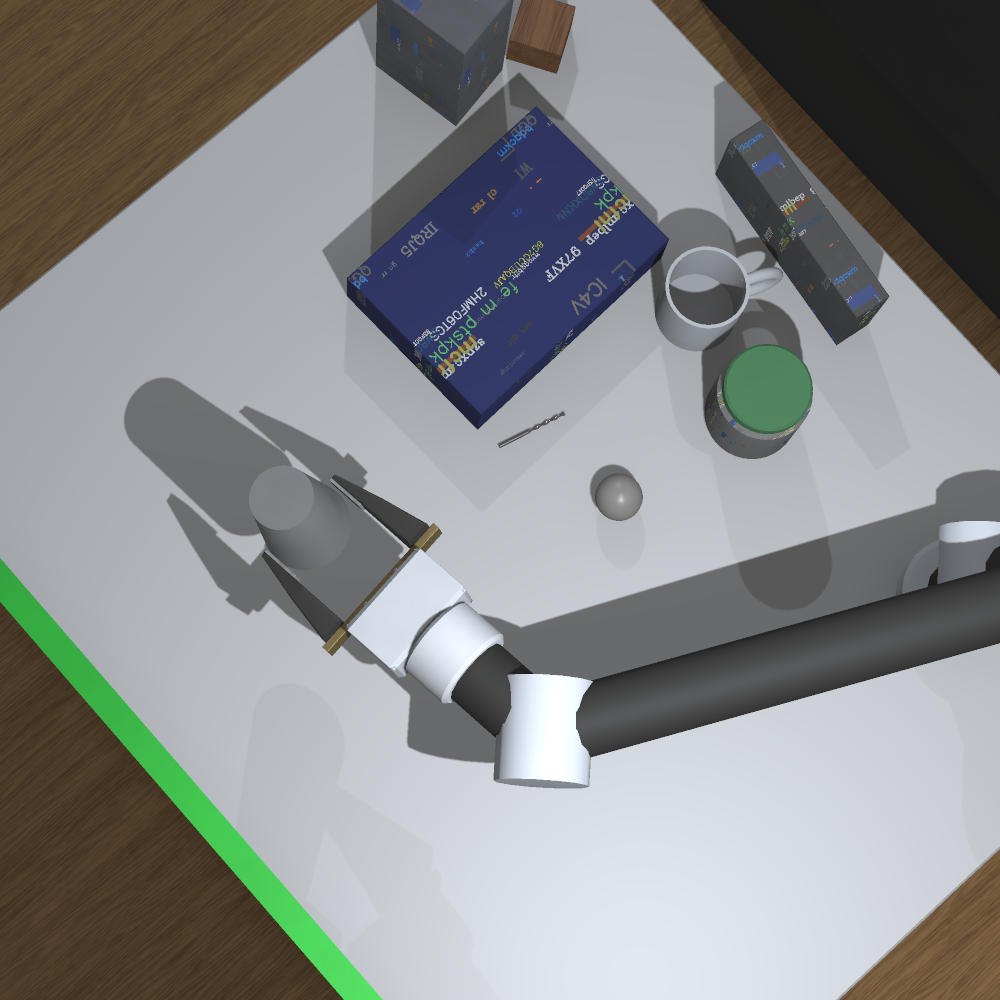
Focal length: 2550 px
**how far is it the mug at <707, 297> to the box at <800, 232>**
around 0.11 metres

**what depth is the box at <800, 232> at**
around 2.10 metres

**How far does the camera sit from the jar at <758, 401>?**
around 2.06 metres

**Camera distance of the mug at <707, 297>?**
around 2.18 metres

